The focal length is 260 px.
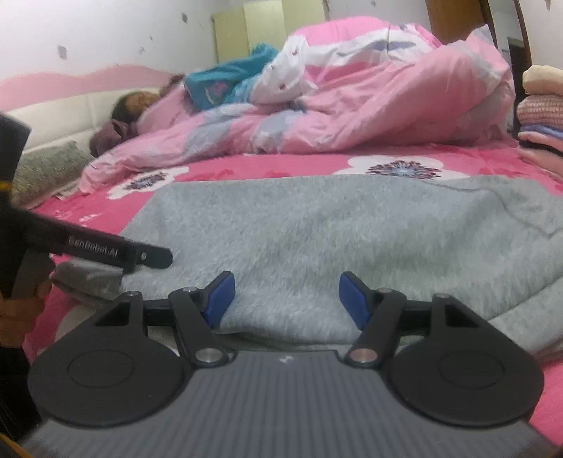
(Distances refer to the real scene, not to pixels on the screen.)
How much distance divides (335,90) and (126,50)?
1393 millimetres

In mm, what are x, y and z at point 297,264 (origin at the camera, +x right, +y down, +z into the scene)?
(8, 32, 179)

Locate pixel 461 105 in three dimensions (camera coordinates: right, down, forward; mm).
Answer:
(417, -266, 488)

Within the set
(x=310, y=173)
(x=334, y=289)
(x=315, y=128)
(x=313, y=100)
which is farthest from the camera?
(x=313, y=100)

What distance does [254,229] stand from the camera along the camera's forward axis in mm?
225

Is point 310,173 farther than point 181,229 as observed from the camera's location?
Yes

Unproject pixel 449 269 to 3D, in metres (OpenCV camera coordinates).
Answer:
(0.103, 0.033, 0.142)

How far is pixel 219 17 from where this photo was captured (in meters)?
1.911

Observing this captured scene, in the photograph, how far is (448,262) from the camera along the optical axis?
146 mm

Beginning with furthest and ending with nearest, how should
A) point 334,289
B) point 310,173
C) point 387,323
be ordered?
point 310,173, point 334,289, point 387,323

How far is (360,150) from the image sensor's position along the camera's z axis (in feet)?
1.937

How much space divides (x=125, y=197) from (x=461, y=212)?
59.6cm

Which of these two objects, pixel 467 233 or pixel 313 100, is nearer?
pixel 467 233

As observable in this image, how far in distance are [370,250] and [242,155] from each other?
0.638 meters

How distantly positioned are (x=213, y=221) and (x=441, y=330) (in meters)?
0.225

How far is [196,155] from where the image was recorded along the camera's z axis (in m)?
0.736

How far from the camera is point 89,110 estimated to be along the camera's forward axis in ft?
3.120

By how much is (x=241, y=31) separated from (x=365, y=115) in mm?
2057

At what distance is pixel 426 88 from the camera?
45.9 cm

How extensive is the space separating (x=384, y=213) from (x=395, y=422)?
0.622ft

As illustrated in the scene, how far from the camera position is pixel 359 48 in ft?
2.170

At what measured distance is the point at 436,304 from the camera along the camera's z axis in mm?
77

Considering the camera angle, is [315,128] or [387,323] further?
[315,128]
